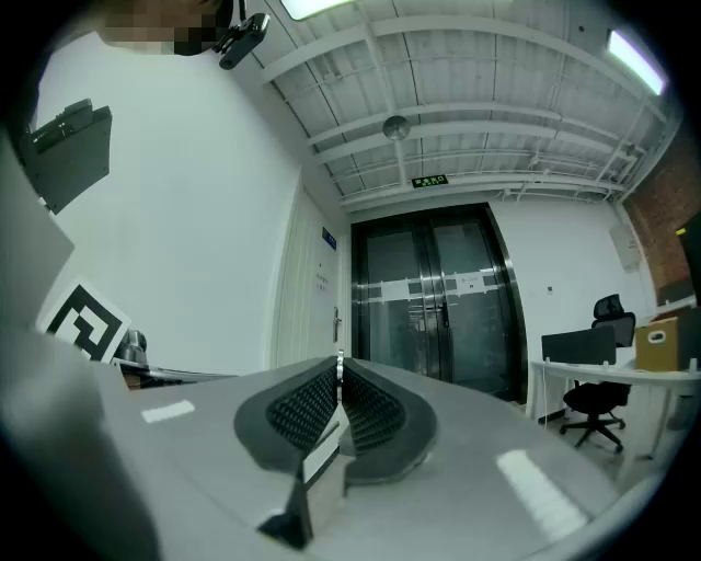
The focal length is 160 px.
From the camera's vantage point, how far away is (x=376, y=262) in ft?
6.874

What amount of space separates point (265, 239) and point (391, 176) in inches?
64.12

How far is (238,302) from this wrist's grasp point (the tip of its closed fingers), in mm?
677

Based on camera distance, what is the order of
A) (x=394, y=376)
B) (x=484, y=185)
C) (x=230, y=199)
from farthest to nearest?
1. (x=484, y=185)
2. (x=230, y=199)
3. (x=394, y=376)

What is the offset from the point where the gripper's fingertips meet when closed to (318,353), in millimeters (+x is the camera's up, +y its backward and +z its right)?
(-529, -1071, -224)

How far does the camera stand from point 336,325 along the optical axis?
1515 millimetres

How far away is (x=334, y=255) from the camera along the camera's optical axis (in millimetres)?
1681

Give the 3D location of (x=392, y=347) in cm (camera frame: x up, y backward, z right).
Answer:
(-78.0, -169.7, 48.7)

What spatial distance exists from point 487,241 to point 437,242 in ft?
2.121

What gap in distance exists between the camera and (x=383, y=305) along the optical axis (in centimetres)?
188.7

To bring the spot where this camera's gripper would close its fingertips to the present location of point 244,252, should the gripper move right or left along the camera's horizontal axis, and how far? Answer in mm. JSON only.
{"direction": "left", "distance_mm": 456}

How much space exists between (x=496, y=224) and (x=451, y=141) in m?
1.089

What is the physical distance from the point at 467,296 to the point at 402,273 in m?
0.783

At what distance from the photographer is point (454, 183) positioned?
4.733 ft

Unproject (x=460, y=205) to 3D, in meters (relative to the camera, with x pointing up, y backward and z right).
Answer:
(0.923, -1.779, 1.441)

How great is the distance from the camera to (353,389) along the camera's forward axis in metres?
0.087

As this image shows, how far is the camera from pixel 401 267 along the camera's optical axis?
6.408 feet

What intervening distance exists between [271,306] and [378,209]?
6.484 ft

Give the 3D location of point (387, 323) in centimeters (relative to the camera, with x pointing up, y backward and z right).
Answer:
(-53.0, -180.2, 44.0)

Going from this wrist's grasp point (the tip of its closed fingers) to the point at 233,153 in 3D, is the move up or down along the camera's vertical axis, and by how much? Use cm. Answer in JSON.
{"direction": "up", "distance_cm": 63.5}

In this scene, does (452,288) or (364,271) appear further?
(364,271)

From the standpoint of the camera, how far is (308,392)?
0.072 meters

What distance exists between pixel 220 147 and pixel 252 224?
39.3cm

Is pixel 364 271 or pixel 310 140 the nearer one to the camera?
pixel 310 140

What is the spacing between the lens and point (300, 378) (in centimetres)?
7.4

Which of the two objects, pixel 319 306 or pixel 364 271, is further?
pixel 364 271

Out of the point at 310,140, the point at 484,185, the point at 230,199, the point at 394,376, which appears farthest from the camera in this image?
the point at 484,185
